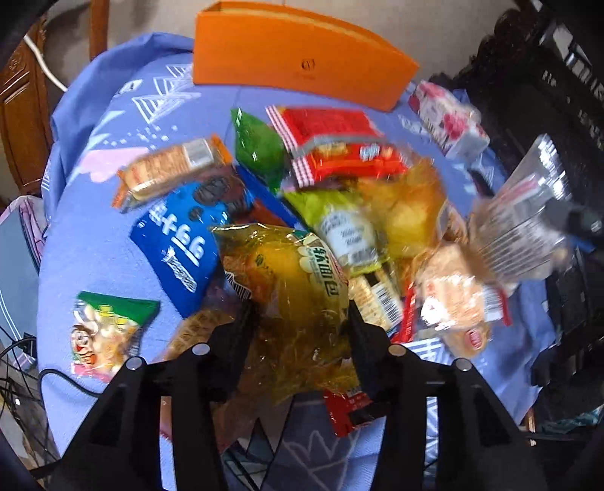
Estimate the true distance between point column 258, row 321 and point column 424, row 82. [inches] It's about 20.7 in.
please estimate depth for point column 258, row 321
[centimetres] The camera is 10.7 cm from point column 258, row 321.
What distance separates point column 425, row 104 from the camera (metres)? 0.350 m or so.
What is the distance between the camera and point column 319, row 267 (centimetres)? Depth: 10.0 cm.
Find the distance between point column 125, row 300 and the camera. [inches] It's 4.9 in away.
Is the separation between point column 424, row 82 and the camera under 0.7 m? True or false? True.
